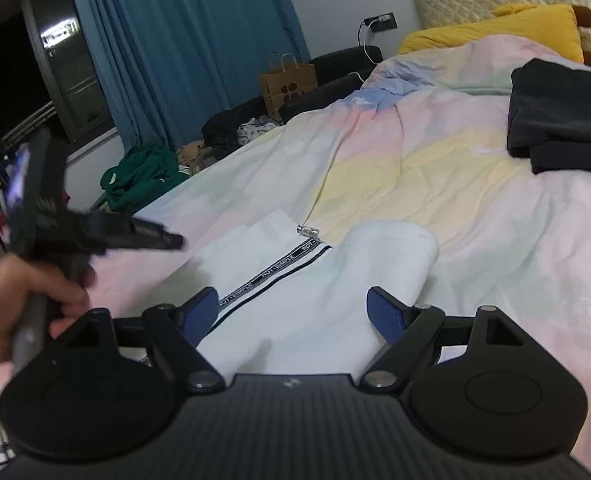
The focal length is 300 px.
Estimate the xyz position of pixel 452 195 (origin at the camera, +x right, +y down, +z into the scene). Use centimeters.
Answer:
(19.2, -5.2, 33.3)

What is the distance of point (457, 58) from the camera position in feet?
2.048

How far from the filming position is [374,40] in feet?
4.406

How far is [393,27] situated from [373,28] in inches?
4.89

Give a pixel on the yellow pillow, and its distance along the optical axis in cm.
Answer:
[491, 25], 63.9 cm

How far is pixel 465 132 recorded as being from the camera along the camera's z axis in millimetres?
423

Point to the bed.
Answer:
(471, 220)

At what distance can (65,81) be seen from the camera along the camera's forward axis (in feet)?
3.910

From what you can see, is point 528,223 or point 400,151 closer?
point 528,223

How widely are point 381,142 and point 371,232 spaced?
317 millimetres

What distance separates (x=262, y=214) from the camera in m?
0.444

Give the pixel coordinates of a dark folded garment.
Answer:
(561, 114)

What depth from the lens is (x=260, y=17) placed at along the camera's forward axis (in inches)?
60.45

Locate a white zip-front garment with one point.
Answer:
(308, 293)

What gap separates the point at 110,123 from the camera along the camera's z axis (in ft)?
4.546

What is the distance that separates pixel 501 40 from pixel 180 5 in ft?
5.377

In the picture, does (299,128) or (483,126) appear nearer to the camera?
(483,126)

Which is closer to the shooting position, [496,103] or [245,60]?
[496,103]

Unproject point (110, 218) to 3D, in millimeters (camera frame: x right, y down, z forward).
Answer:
(-141, -15, 200)

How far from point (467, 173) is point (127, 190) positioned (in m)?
1.269

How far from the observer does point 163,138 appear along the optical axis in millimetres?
1480
